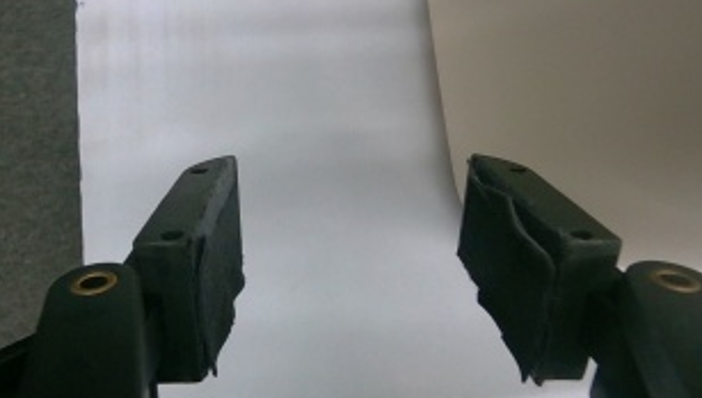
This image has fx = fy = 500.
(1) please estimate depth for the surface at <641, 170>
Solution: I'd estimate 0.20 m.
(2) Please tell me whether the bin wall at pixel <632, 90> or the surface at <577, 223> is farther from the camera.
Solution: The bin wall at pixel <632, 90> is the farther one.
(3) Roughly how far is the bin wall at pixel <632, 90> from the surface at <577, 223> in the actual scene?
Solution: The distance is about 0.15 m.
